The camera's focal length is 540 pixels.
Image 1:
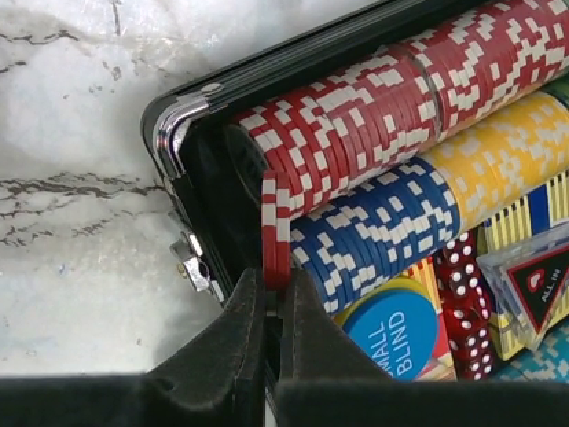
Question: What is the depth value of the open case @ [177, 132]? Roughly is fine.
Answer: Maybe 16 centimeters.

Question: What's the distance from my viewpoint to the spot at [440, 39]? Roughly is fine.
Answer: It's 18 centimeters away.

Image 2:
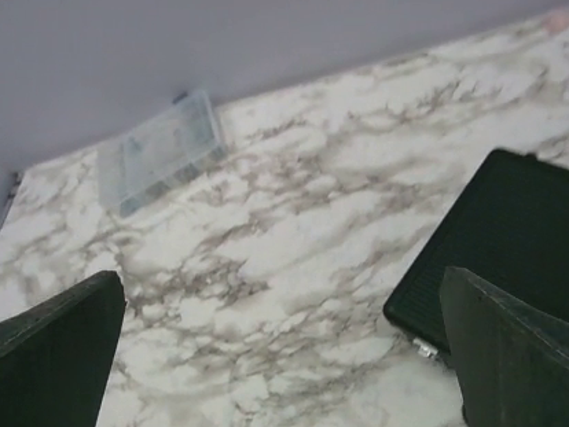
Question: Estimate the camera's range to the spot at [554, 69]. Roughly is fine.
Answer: Estimated at 62 centimeters.

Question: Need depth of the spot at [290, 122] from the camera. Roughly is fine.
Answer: It's 77 centimeters away.

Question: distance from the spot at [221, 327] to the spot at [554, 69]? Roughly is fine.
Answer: It comes to 49 centimeters.

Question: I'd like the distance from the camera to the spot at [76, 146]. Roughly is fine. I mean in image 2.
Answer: Depth: 98 centimeters.

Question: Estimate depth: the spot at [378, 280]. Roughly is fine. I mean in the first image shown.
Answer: It's about 19 centimeters away.

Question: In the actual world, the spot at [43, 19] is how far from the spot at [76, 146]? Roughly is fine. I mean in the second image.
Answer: Roughly 27 centimeters in a straight line.

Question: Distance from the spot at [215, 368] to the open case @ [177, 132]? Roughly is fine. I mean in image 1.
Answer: Roughly 9 centimeters in a straight line.

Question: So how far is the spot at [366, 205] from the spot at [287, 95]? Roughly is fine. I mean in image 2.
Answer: Estimated: 26 centimeters.

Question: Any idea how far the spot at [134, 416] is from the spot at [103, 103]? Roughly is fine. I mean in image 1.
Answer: Straight line: 16 centimeters.

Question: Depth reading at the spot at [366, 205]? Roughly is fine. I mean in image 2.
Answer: I'd say 64 centimeters.

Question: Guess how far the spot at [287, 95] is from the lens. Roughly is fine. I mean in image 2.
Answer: Looks like 81 centimeters.

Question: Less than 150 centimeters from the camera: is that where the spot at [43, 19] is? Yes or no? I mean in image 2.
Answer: yes

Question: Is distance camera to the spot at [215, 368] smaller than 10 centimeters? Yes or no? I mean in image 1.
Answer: yes

